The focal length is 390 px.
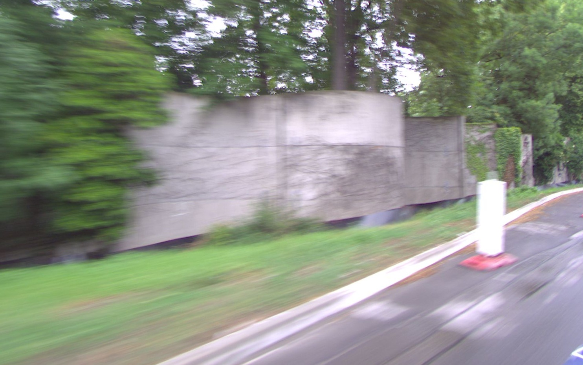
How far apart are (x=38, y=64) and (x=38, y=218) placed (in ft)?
10.3

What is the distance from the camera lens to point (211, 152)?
11.5 metres

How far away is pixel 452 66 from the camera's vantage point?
50.5 feet

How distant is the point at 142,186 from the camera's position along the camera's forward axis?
839 cm

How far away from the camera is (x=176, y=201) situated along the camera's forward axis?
10.9 metres

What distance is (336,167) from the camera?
11.2 metres

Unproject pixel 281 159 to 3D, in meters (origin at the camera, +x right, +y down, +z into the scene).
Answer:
(-0.31, -0.67, 11.54)

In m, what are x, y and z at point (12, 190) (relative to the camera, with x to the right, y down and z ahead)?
(-4.72, 0.14, 6.37)

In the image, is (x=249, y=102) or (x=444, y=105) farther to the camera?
(x=444, y=105)

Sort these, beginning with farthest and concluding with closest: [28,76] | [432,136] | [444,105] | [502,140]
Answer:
[444,105] → [502,140] → [432,136] → [28,76]

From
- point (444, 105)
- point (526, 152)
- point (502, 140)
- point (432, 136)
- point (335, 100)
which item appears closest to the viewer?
point (335, 100)

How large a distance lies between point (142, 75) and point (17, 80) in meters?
2.18

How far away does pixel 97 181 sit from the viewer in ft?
23.8

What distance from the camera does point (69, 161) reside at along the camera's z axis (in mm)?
6912

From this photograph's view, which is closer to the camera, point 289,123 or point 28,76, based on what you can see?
point 28,76

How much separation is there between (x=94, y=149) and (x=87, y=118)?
24.5 inches

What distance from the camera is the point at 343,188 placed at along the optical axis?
11166 mm

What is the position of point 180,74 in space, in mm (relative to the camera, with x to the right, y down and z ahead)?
(-3954, -3671, 13493)

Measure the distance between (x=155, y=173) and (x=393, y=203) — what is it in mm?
7091

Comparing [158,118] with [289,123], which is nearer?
[158,118]

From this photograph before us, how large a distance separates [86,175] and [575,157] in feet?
116

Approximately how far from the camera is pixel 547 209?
13312 millimetres

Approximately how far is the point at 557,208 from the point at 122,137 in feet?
46.1
